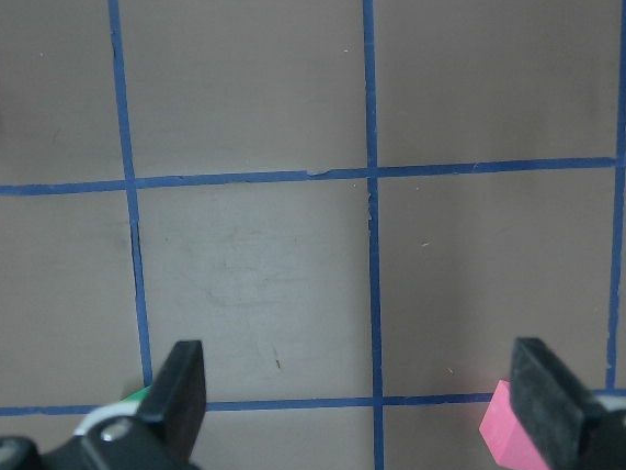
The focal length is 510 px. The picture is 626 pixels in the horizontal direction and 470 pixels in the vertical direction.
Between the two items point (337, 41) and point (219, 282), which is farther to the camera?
point (219, 282)

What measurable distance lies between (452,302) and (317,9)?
313 mm

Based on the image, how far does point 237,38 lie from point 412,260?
273 mm

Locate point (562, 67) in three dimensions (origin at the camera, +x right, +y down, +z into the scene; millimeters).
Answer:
(235, -157, 476)

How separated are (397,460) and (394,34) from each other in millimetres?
432

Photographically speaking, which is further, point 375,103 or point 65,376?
point 65,376

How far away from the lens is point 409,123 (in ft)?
1.604

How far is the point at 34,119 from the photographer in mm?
500

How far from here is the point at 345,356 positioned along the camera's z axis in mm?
529

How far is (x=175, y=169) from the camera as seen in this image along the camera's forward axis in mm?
504

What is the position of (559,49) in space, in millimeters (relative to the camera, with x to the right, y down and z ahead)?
(231, -173, 473)

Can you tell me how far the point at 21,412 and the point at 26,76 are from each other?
13.69 inches

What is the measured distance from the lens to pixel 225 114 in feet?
1.620

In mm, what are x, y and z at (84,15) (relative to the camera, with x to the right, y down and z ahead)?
(-216, -207, 483)

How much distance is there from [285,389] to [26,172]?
0.339 m

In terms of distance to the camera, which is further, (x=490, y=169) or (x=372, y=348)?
(x=372, y=348)

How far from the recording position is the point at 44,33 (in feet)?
1.596

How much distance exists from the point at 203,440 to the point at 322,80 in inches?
15.41

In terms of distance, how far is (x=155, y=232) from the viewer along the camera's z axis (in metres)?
0.515

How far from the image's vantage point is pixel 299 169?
1.639ft

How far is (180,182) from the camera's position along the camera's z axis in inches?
19.92
